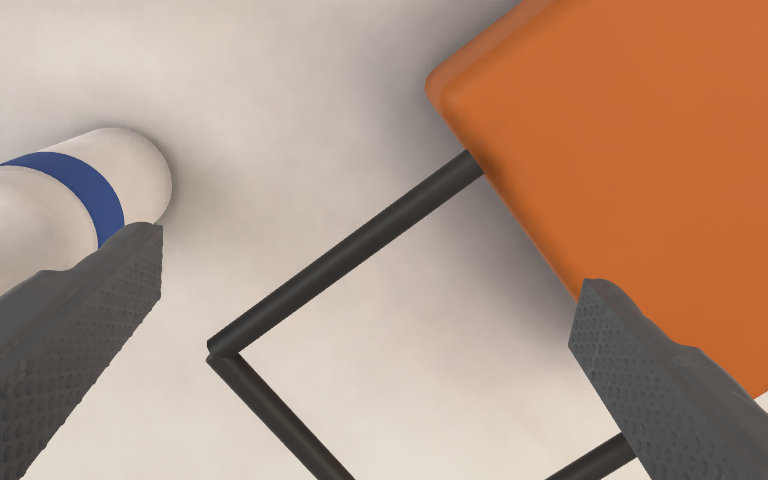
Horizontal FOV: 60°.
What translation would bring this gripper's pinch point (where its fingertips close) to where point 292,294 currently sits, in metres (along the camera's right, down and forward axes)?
(-0.032, 0.007, 0.054)

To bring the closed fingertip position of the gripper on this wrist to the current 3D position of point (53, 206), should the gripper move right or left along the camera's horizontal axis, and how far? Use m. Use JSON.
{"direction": "left", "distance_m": 0.111}

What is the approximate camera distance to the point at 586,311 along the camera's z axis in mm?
202

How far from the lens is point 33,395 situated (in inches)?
4.91

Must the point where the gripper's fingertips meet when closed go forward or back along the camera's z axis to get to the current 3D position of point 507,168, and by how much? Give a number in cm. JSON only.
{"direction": "forward", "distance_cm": 5.6}

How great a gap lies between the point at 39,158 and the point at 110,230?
38 millimetres

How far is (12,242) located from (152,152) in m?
0.127

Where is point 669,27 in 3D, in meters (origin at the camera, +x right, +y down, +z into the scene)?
(0.106, -0.079, 0.249)

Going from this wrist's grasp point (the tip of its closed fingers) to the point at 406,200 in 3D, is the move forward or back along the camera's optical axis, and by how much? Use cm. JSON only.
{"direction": "forward", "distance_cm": 4.5}

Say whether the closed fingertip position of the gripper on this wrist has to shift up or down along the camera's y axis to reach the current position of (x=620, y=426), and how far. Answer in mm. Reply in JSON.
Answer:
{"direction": "down", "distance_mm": 33}

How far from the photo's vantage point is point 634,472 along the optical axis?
0.415 metres

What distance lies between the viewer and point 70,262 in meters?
0.231

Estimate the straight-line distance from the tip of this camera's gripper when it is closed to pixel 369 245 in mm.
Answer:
50

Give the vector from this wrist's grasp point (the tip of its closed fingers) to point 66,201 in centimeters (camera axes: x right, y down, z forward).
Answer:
(-11.1, -2.9, 3.3)

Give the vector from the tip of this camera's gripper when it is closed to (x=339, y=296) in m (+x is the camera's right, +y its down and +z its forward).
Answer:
(-0.021, 0.017, 0.168)

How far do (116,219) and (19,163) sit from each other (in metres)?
0.041

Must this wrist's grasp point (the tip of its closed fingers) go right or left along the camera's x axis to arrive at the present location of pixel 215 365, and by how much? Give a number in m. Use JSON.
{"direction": "left", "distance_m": 0.065}

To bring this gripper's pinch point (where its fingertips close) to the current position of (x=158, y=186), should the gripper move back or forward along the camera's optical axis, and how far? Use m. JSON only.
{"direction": "forward", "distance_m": 0.120}

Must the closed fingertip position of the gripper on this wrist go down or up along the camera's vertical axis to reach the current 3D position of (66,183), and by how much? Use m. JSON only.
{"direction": "up", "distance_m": 0.036}

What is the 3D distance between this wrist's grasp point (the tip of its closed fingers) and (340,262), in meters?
0.052
